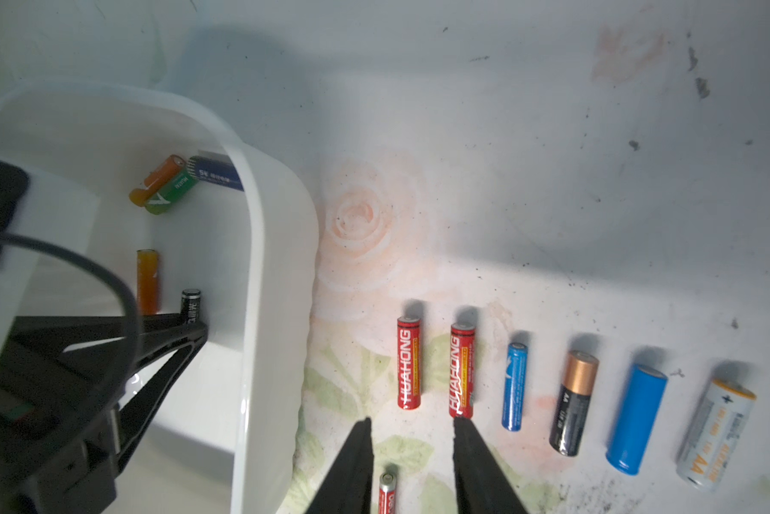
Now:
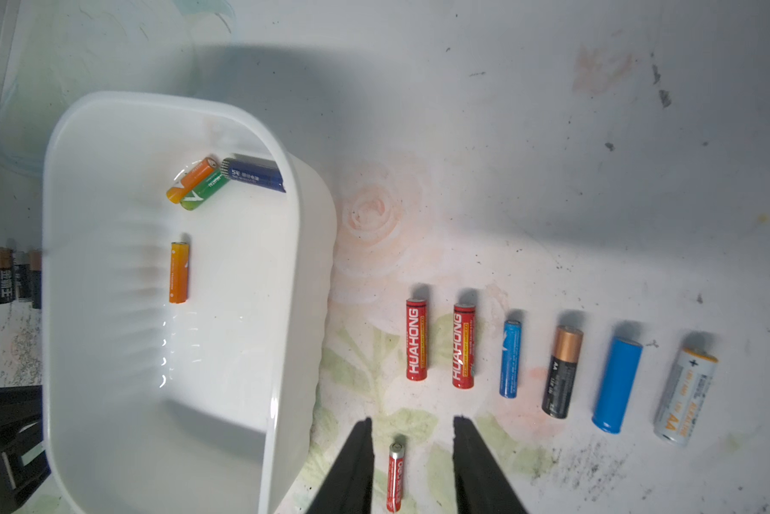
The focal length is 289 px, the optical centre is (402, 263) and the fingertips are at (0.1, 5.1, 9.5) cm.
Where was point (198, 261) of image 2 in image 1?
[167, 270]
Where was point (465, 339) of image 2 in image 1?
[463, 365]
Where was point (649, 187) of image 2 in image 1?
[679, 194]
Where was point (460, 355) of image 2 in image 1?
[457, 382]
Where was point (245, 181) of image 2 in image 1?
[215, 182]
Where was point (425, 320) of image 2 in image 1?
[418, 341]
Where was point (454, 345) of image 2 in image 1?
[451, 371]
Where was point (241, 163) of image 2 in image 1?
[210, 162]
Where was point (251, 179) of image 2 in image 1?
[221, 180]
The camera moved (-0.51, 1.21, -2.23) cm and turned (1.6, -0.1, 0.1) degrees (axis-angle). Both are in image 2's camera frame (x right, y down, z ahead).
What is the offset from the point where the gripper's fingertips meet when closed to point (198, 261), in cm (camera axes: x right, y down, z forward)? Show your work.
Same point in image 1: (167, 270)
Lens distortion: small
Without the rotation = (167, 270) rotated by (-1.6, 0.1, -0.1) degrees = (168, 278)
Shift in x = 168 − 198 = -30 px
Pixels from centre = 168 − 402 = -234 px
Depth = (focal length × move right − pixels from centre × move ahead) ÷ shift = (289 × (-0.51) − (-234) × (-2.23)) ÷ (-30) = (-147.39 − 521.82) ÷ (-30) = -669.21 ÷ (-30) = 22.3 cm
Right of the camera = (x − centre x) × depth ÷ focal length = (198 − 402) × 22.3 ÷ 289 = -15.7 cm
Down from the camera = (y − centre y) × depth ÷ focal length = (261 − 263) × 22.3 ÷ 289 = -0.2 cm
Offset = (right, down, depth) − fingertips = (-15.7, -0.2, 22.3) − (0.1, 5.1, 9.5) = (-15.8, -5.3, 12.8) cm
Between the fingers? no
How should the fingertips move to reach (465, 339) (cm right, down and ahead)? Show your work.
Same point in image 1: (463, 365)
Lens distortion: small
Without the rotation = (463, 365) rotated by (-1.6, 0.1, -0.1) degrees = (464, 374)
Shift in y = 374 − 339 = 35 px
Pixels from centre = 374 − 263 = 111 px
Depth = (focal length × move down − pixels from centre × move ahead) ÷ shift = (289 × 1.21 − 111 × (-2.23)) ÷ 35 = (349.69 − (-247.53)) ÷ 35 = 597.22 ÷ 35 = 17.1 cm
Right of the camera ≈ 3.7 cm
Down from the camera ≈ 4.2 cm
Offset = (right, down, depth) − fingertips = (3.7, 4.2, 17.1) − (0.1, 5.1, 9.5) = (3.6, -0.9, 7.6) cm
Between the fingers? no
